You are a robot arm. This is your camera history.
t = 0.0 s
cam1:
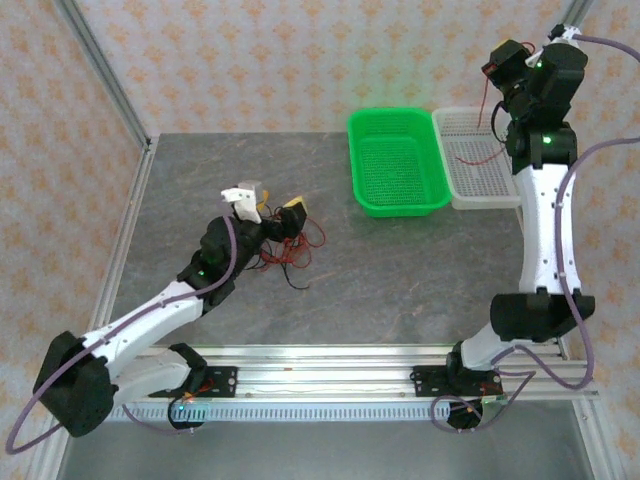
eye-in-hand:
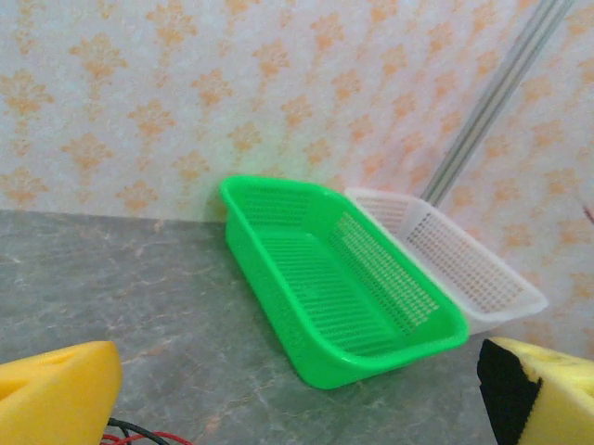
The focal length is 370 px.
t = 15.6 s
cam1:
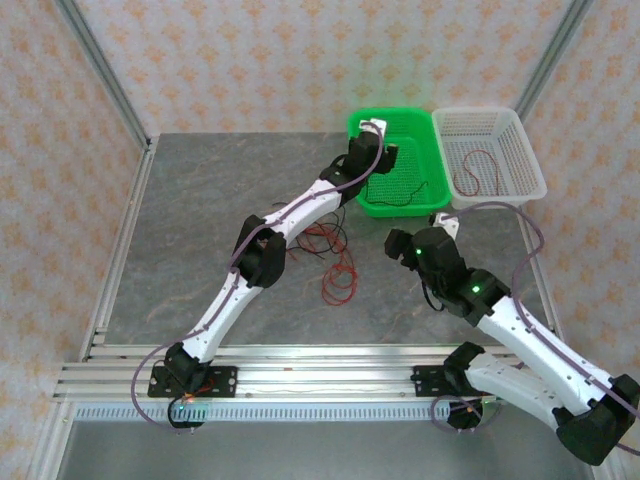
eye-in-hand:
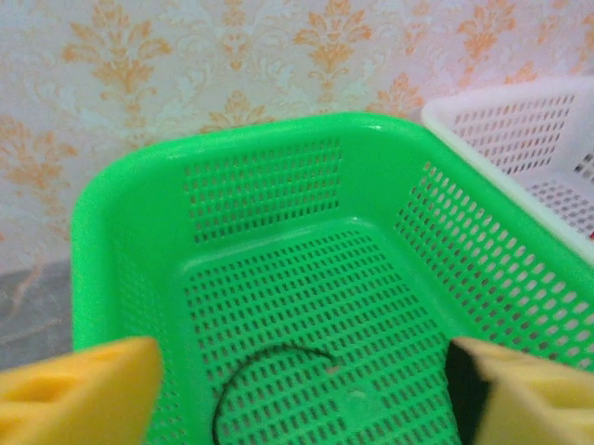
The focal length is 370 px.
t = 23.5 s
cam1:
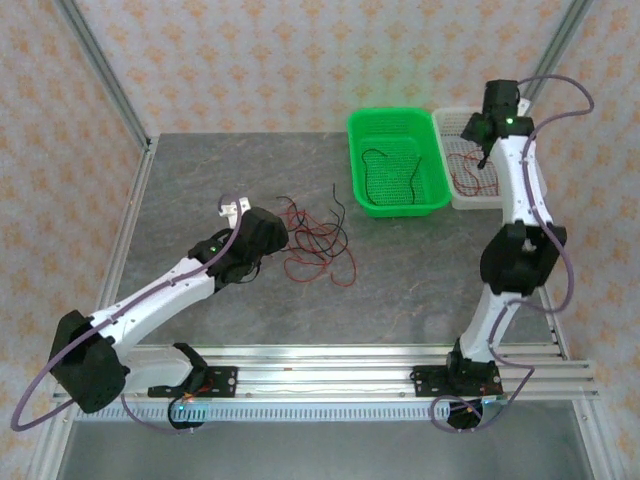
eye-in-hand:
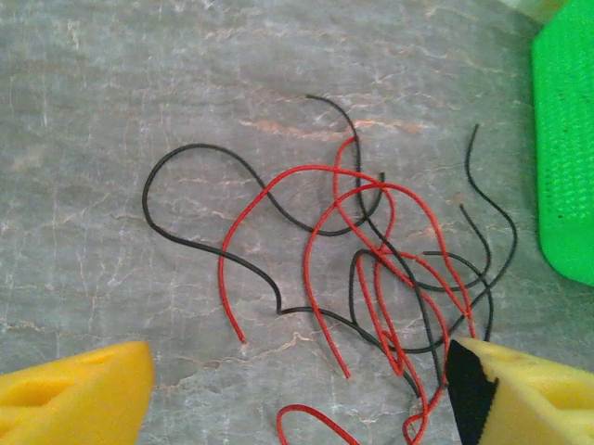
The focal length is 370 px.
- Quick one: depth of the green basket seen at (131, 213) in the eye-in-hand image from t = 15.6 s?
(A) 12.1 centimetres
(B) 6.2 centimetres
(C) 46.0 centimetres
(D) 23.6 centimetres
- (D) 23.6 centimetres
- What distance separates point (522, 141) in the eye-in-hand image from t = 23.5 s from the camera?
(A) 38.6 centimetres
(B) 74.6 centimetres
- (A) 38.6 centimetres
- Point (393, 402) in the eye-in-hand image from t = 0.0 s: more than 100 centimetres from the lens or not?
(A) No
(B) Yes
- (A) No
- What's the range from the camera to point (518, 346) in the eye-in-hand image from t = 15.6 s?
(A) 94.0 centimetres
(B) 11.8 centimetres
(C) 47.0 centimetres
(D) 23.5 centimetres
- (D) 23.5 centimetres
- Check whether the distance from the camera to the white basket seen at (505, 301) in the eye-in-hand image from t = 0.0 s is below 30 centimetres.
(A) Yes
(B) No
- (B) No
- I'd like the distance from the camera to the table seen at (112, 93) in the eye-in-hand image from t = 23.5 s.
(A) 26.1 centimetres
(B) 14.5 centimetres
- (A) 26.1 centimetres
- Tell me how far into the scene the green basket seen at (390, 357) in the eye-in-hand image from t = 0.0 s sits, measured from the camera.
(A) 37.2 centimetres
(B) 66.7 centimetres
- (A) 37.2 centimetres
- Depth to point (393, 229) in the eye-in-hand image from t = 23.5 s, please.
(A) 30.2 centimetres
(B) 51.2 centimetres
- (A) 30.2 centimetres
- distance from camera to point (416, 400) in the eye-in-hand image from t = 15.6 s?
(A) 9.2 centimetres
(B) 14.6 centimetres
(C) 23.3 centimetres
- (C) 23.3 centimetres
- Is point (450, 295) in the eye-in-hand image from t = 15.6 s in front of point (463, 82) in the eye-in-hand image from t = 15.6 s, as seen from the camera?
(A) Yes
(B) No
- (A) Yes
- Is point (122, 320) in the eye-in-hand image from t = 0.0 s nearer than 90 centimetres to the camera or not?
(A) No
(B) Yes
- (B) Yes
